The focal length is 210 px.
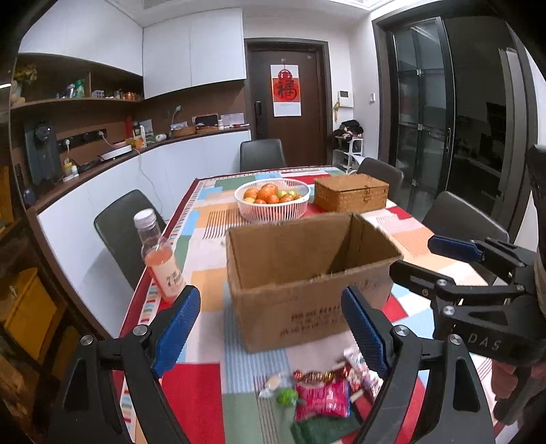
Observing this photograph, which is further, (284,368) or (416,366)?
(284,368)

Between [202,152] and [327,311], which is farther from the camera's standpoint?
[202,152]

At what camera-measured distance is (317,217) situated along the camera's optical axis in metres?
0.355

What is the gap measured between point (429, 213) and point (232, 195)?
82.8cm

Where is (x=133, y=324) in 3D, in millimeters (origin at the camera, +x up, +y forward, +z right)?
(-187, 330, -277)

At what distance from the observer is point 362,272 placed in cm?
23.2

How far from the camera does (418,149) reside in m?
1.364

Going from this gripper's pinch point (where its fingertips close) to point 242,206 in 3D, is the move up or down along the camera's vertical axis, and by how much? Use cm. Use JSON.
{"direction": "up", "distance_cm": 11.5}

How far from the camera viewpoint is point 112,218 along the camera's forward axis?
664 mm

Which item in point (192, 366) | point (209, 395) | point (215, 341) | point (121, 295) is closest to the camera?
point (209, 395)

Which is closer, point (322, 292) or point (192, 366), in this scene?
point (322, 292)

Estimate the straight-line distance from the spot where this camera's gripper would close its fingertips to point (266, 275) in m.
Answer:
0.265

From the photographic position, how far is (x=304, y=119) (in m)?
2.253

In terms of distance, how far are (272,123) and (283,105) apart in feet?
0.882

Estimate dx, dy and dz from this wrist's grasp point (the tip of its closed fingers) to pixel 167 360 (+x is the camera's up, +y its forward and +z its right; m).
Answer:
(-0.019, -0.062, -0.043)

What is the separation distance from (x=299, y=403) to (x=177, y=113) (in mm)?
2419

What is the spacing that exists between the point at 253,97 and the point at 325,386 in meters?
2.531

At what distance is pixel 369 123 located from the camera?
1828mm

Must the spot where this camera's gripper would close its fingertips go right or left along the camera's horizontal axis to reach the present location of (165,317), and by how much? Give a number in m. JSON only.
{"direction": "left", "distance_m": 0.048}

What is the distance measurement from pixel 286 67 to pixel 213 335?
2.633 metres

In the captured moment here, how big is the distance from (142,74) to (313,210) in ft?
6.795

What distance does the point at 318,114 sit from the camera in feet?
7.358

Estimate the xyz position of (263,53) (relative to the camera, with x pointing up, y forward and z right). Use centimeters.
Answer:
(205.3, 176.2, -8.3)

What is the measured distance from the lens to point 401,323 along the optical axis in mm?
304

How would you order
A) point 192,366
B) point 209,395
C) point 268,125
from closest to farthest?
1. point 209,395
2. point 192,366
3. point 268,125

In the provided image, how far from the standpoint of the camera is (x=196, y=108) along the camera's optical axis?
1836 mm

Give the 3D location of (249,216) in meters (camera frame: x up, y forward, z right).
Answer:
(0.051, 0.649, -0.066)
